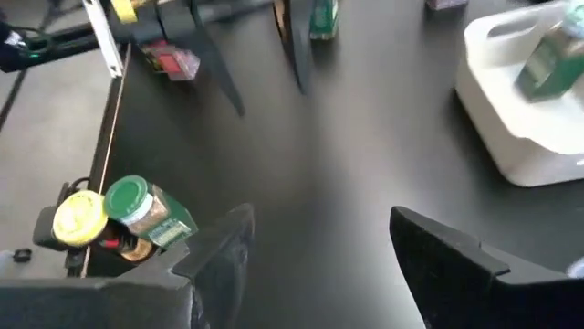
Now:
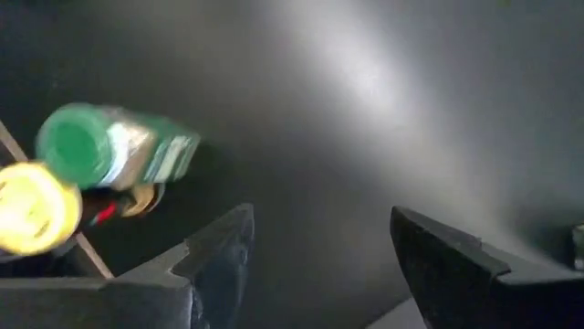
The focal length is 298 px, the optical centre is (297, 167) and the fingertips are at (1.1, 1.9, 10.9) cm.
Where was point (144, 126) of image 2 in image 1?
[167, 204]
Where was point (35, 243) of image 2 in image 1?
[67, 236]
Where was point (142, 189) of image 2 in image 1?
[143, 242]
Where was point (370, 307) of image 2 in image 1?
out of view
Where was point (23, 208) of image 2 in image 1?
[73, 216]
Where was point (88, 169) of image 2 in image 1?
[122, 208]
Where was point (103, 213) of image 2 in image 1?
[109, 242]
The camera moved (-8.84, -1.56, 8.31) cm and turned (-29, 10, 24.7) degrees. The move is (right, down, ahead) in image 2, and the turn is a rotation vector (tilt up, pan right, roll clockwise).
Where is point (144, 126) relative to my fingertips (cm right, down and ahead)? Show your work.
Match in image 1: (167, 204)
Lens distortion: small
Without the rotation = (167, 204) rotated by (29, -10, -24.7) degrees = (94, 120)
Parallax in x = 94 - 144 = -50 px
Pixels from centre = 94 - 297 = -203 px
Depth = (focal length × move right - pixels from centre × move ahead) / parallax = (298 × (-8.84) - (-203) × 8.31) / (-50) = (-2634.32 - (-1686.93)) / (-50) = -947.39 / (-50) = 18.9 cm
Right of the camera = (x - centre x) × depth / focal length = (144 - 297) × 18.9 / 298 = -9.7 cm
Down from the camera = (y - centre y) × depth / focal length = (126 - 167) × 18.9 / 298 = -2.6 cm
Offset = (right, down, depth) - fingertips = (-9.7, -2.6, 18.9) - (1.1, 1.9, 10.9) = (-10.8, -4.5, 8.0) cm
Between the fingers? no
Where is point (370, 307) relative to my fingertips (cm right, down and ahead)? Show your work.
Match in image 1: out of view, so can't triangulate
Depth ≈ 25.4 cm
Right of the camera ≈ 6.3 cm
Down from the camera ≈ 12.1 cm
Offset = (right, down, depth) - fingertips = (6.3, 12.1, 25.4) - (1.1, 1.9, 10.9) = (5.2, 10.2, 14.5) cm
Between the fingers? no
